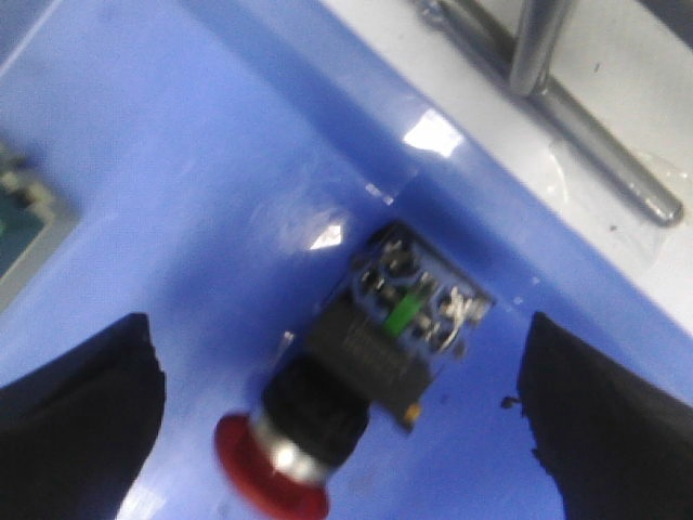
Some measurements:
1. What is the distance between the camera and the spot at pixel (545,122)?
15.9 cm
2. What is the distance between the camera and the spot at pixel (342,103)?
14.9 cm
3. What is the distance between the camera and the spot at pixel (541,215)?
13.5 cm
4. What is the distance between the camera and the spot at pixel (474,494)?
16.8 cm
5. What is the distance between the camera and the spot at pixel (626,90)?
16.1 cm
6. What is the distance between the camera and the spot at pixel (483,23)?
14.9 cm
